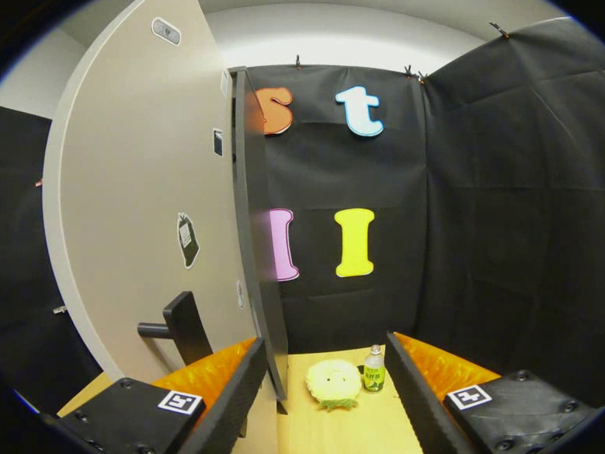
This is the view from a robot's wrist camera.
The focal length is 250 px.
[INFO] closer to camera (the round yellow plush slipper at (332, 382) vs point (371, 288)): the round yellow plush slipper at (332, 382)
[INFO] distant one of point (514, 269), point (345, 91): point (345, 91)
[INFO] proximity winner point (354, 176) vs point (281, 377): point (281, 377)
